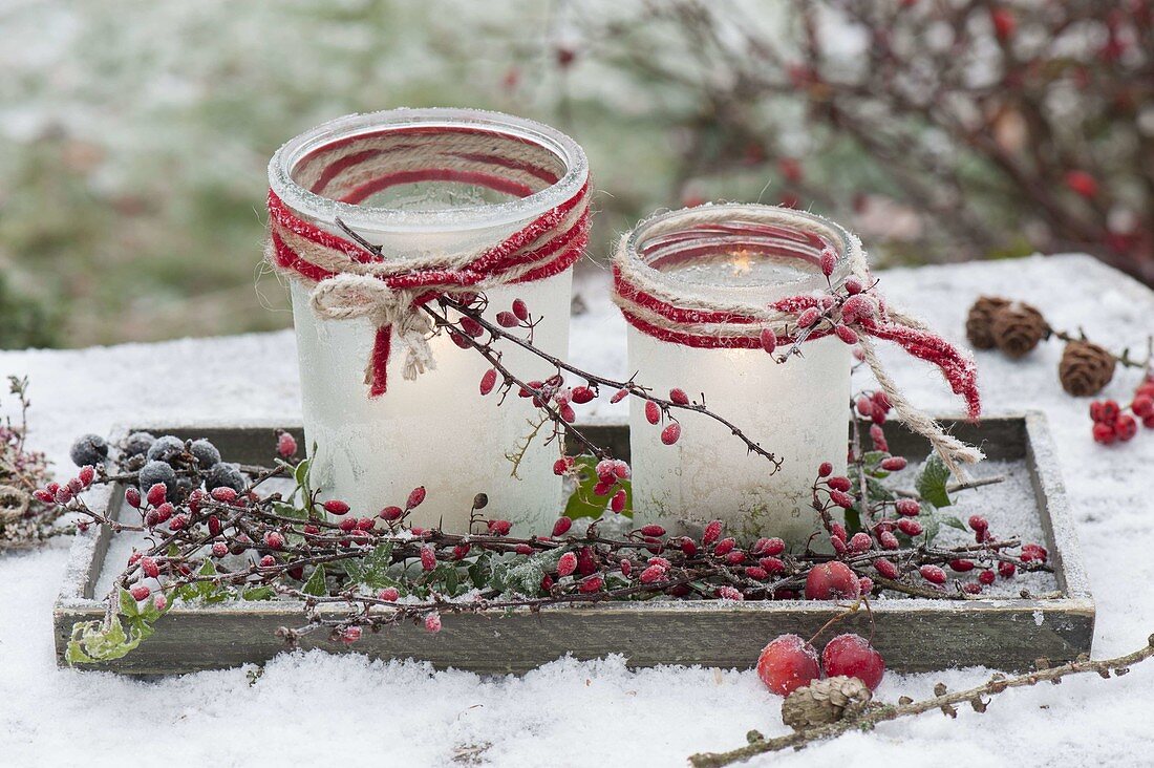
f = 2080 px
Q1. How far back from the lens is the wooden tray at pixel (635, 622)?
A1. 77.1 centimetres

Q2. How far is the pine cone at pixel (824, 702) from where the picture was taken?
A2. 73.8 centimetres

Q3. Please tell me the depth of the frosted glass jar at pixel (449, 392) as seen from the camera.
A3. 79.2 centimetres

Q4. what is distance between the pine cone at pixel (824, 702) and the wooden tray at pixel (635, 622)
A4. 7.8 centimetres

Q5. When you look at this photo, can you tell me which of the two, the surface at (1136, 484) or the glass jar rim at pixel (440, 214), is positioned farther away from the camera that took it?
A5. the surface at (1136, 484)

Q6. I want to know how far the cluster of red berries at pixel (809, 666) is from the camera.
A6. 75.3 centimetres

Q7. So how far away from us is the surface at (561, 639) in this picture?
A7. 77.6 centimetres

